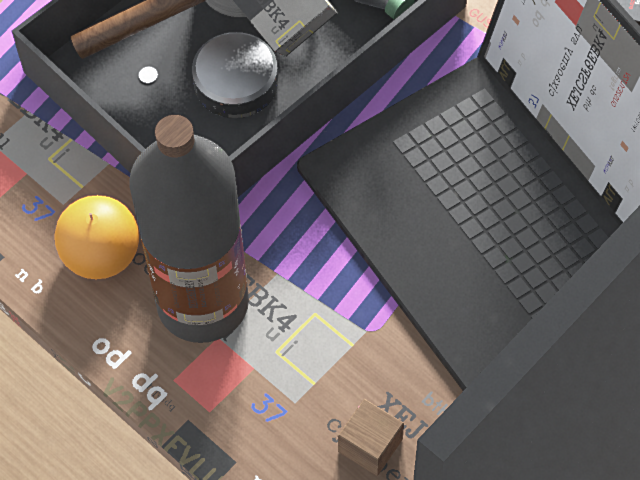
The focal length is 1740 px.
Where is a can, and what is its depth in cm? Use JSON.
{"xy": [235, 75], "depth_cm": 172.6}
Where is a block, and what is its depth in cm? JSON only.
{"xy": [370, 437], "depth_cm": 154.4}
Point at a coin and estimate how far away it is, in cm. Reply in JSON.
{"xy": [148, 75], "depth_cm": 176.7}
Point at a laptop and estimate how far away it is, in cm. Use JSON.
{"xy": [494, 175], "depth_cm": 169.9}
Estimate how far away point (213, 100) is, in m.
1.720
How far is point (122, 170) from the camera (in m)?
1.722
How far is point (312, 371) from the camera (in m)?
1.620
